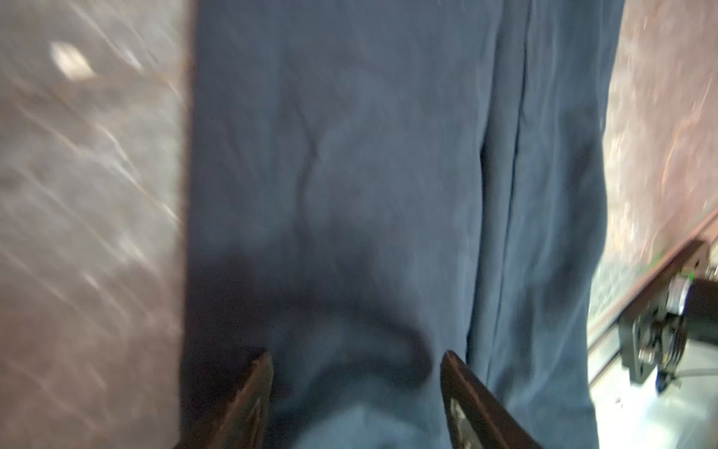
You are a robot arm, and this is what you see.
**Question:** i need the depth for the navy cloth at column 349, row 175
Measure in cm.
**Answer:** 9.8 cm.

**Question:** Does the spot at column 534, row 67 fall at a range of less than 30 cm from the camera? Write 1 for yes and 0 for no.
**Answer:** 1

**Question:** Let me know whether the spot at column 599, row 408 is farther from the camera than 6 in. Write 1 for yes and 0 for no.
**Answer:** 1

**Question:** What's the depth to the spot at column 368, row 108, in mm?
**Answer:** 98 mm.

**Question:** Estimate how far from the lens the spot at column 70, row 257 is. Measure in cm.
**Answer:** 7.3 cm.

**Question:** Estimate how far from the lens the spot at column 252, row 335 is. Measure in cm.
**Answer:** 9.6 cm.

